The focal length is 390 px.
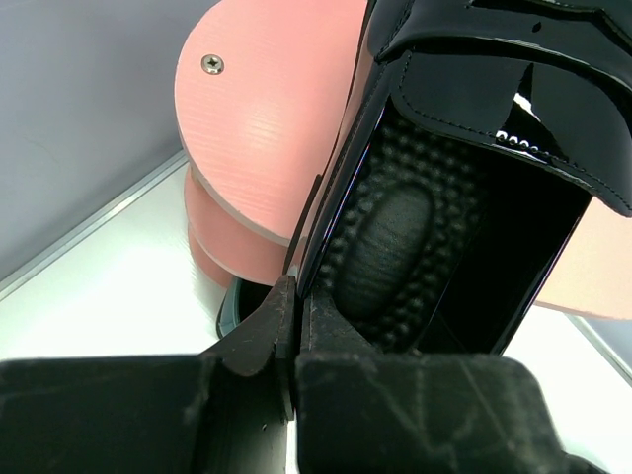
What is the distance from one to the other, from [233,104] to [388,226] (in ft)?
0.385

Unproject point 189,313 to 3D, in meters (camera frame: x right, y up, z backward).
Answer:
(-0.175, -0.096, -0.521)

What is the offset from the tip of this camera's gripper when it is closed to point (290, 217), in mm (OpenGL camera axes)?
(-9, 30, -62)

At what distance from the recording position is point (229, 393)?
0.044 metres

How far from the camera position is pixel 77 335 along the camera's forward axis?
477mm

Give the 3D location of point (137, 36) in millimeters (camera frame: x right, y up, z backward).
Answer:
(-165, 188, -349)

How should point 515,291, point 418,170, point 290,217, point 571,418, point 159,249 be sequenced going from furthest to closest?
point 571,418, point 159,249, point 290,217, point 418,170, point 515,291

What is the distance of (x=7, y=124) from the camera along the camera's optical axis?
1.036ft

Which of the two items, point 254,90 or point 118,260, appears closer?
point 254,90

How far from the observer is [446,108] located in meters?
0.105

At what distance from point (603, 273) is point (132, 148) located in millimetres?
519

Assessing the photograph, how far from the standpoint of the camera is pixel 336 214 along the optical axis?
11.7 centimetres

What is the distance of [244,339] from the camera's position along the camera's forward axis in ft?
0.280

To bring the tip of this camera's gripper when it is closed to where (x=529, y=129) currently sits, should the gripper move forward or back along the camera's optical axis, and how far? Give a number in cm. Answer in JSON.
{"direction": "back", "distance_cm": 4.6}

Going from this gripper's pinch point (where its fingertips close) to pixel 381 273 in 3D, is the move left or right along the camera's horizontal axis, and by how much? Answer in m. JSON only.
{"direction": "right", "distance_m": 0.033}

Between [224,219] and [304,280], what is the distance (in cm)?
25.8

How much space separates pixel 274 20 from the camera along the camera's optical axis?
240mm

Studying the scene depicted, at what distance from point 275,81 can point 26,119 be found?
0.245m

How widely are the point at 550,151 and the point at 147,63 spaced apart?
40.3 cm

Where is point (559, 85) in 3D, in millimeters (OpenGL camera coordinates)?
(65, 43, -104)

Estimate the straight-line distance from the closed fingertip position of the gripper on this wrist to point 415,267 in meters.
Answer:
0.053

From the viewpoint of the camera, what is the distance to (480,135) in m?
0.104

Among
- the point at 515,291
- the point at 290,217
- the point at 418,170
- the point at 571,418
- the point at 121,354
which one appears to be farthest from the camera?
the point at 571,418

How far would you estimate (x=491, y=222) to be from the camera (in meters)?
0.167

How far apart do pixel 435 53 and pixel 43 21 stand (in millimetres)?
296

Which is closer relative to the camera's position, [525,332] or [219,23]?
[219,23]

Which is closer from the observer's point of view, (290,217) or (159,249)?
(290,217)
